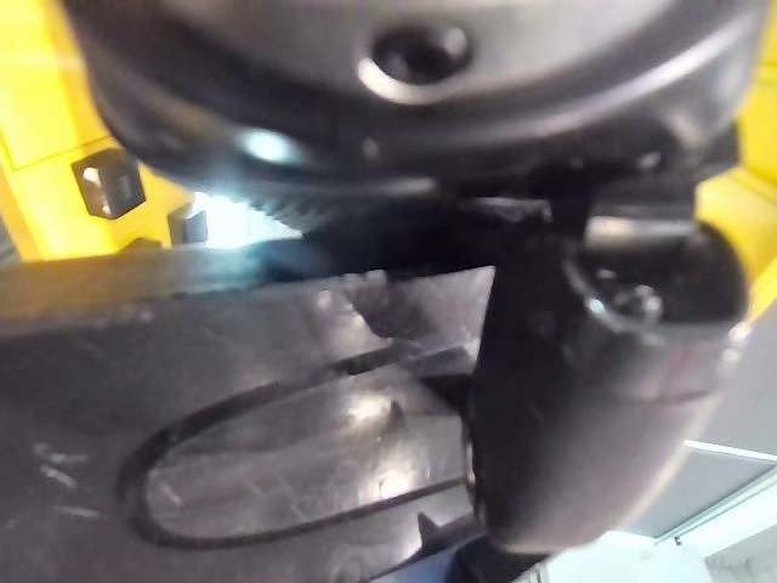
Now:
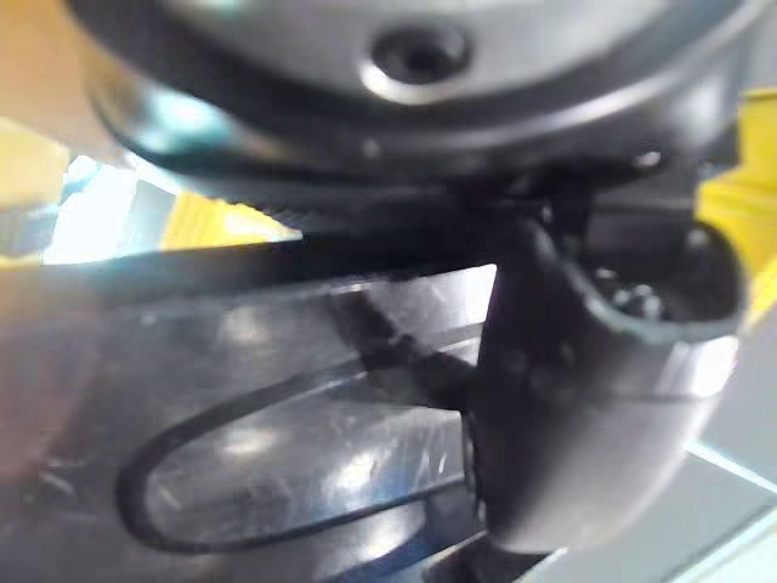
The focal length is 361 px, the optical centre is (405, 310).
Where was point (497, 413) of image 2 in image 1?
on the gripper
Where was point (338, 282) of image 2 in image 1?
moved
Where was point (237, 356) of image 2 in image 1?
moved
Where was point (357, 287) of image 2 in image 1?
moved
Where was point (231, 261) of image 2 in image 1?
on the gripper
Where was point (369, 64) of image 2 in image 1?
moved
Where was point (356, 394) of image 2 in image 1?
moved
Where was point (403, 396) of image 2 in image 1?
moved
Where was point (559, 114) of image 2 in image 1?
moved
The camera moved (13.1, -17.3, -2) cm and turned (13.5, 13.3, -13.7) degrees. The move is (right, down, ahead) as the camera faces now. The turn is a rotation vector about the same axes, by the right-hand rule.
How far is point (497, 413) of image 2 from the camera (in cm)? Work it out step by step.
Same point in image 1: it moves with the camera, so can't triangulate
Depth by eye ≈ 6.5 cm
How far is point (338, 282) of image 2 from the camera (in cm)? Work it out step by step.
Same point in image 1: it moved, so can't triangulate
Depth by eye ≈ 6.3 cm
